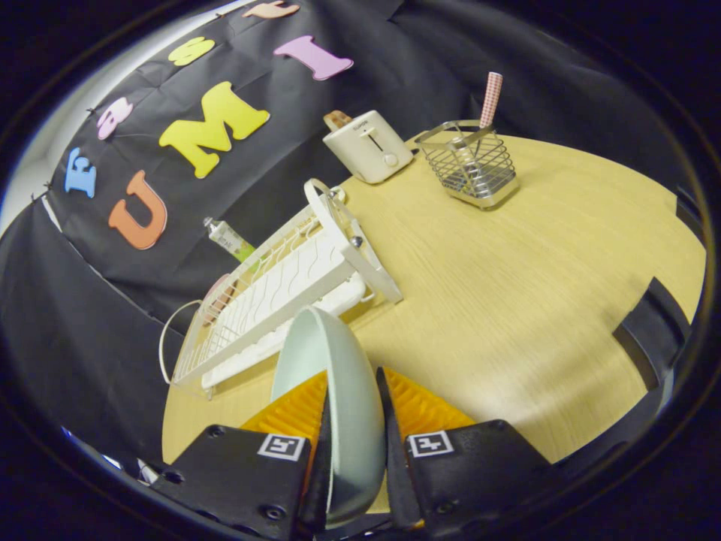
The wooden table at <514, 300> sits 15.8 centimetres from the camera.
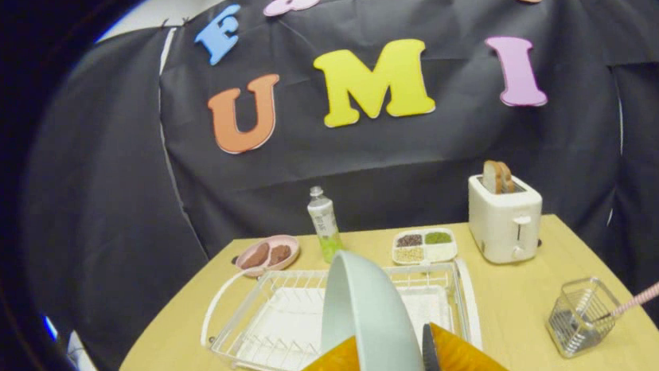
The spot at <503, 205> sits 41.0 centimetres from the camera.
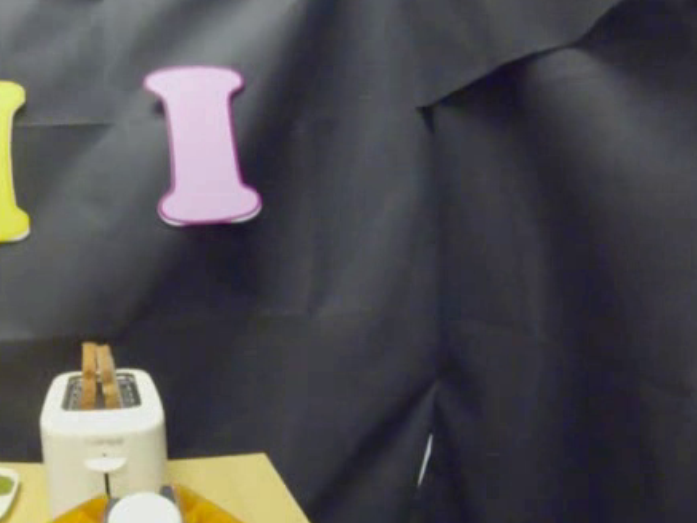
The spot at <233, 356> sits 80.9 centimetres from the camera.
